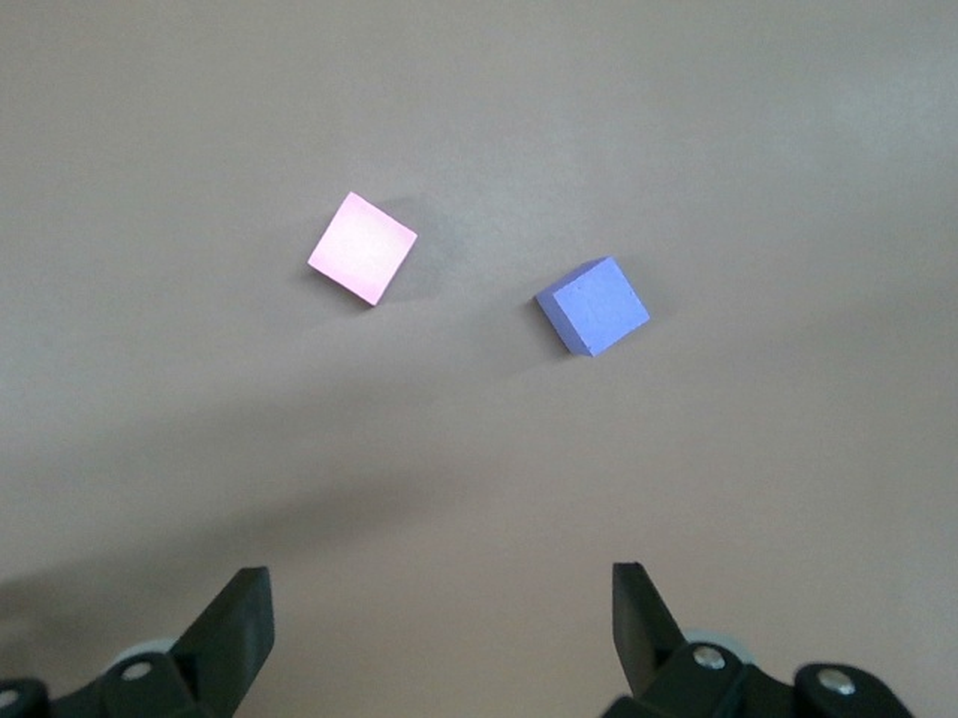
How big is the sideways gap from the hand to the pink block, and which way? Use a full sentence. The sideways correction needed to align the end effector with the pink block is 0.074 meters left.
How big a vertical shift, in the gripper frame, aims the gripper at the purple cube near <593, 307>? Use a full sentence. On the wrist cam picture, the purple cube near <593, 307> is away from where the fingers aim, vertically, by 0.068 meters up.
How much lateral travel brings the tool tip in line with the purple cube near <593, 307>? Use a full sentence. The horizontal offset in the image from the tool tip to the purple cube near <593, 307> is 0.102 meters right.
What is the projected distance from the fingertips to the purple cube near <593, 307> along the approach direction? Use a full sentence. Looking down the gripper's axis, the fingertips are behind the purple cube near <593, 307> by 0.307 meters.
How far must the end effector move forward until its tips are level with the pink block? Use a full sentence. In the gripper's forward direction, the gap from the tips to the pink block measures 0.283 meters.
